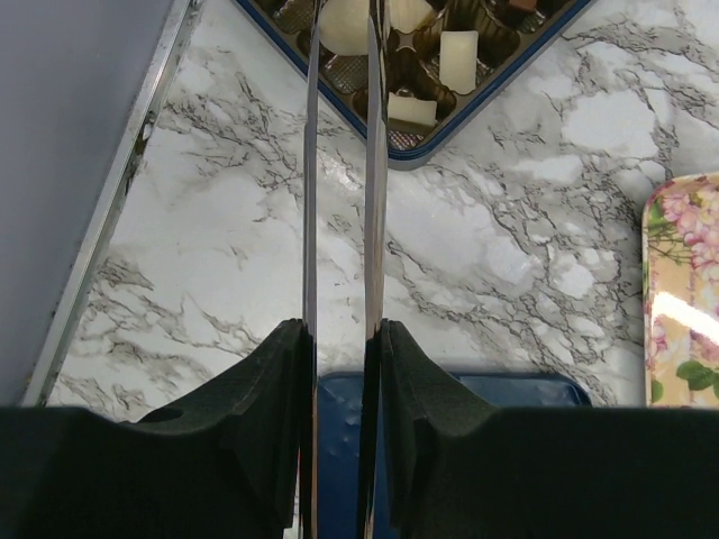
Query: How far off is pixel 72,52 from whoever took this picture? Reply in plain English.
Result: Somewhere near 25.7 cm.
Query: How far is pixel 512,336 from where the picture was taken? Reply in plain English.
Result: Somewhere near 28.9 cm.
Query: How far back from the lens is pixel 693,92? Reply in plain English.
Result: About 26.2 cm.
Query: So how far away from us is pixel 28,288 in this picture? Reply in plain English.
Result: The camera is 30.9 cm from pixel 28,288.
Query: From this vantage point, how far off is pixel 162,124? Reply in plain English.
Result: 29.1 cm, roughly.
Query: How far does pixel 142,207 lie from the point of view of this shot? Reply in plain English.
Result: About 29.9 cm.
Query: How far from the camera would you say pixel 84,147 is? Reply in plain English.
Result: Approximately 29.8 cm.
